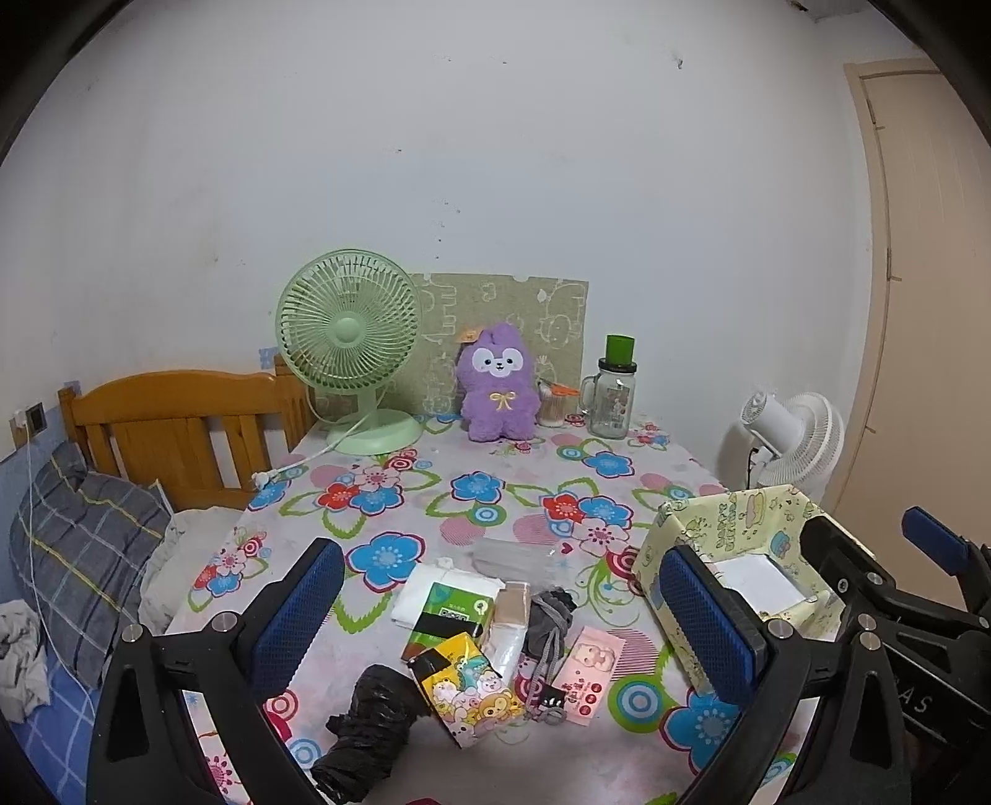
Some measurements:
**If a depth map placed the pink card pack at pixel column 586, row 672 at the distance where the purple plush really is, would the mapped distance for the pink card pack at pixel column 586, row 672 be too high or too low?
Options: too low | too high**
too high

**If the arm is centered on the pink card pack at pixel column 586, row 672 and needs to be centered on the green desk fan, does it move right or left in the camera view?
Options: left | right**
left

**Using the usual image convention with the origin at the top-left corner, which has a smaller row index: the pink card pack at pixel column 586, row 672 or the green desk fan?
Options: the green desk fan | the pink card pack**
the green desk fan

**If depth keying removed only the more distant of the yellow cartoon tissue pack at pixel column 472, row 703 and the purple plush, would the purple plush stay in the picture?
Options: yes | no**
no

**If a gripper is opened to exactly fit the pink card pack at pixel column 586, row 672 and then used on the purple plush, would the opening be too narrow or too wide?
Options: too wide | too narrow**
too narrow

